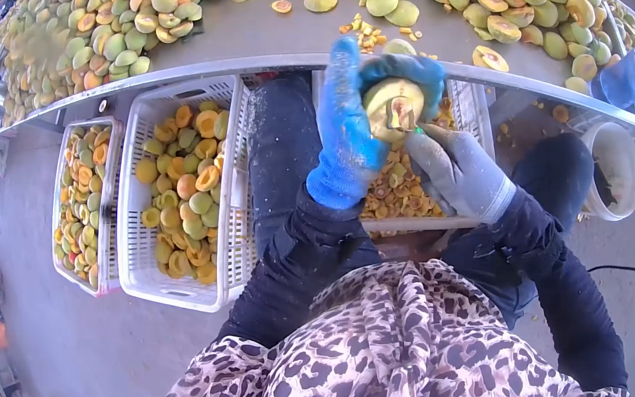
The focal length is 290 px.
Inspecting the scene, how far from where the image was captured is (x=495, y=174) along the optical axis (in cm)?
21.9

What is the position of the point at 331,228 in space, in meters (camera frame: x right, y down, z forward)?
(0.012, 0.027, 0.264)

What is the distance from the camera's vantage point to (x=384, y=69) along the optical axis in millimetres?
217

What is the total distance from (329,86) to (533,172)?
36.8cm

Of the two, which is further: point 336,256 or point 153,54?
point 153,54

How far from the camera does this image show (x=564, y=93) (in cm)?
31.3

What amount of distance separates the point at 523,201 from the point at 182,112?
793mm

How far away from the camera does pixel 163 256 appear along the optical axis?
71.3 cm

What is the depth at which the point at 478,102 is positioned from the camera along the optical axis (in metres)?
0.482

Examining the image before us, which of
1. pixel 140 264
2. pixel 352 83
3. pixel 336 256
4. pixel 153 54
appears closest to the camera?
pixel 352 83

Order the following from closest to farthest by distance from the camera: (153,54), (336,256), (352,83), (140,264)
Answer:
1. (352,83)
2. (336,256)
3. (153,54)
4. (140,264)

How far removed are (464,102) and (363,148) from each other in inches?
17.99

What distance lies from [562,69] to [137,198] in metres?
1.015

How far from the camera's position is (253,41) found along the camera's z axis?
1.518 ft

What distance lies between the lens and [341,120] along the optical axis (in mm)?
211

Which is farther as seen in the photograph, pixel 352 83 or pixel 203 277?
pixel 203 277

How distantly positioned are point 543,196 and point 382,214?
0.383 m

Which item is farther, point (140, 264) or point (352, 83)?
point (140, 264)

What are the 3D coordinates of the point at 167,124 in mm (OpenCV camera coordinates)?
(-424, -206, 709)

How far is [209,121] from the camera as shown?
0.666 m

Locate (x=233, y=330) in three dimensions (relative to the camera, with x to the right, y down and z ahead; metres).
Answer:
(-0.088, 0.134, 0.263)

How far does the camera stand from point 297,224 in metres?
0.264

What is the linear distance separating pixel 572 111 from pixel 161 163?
124.9cm
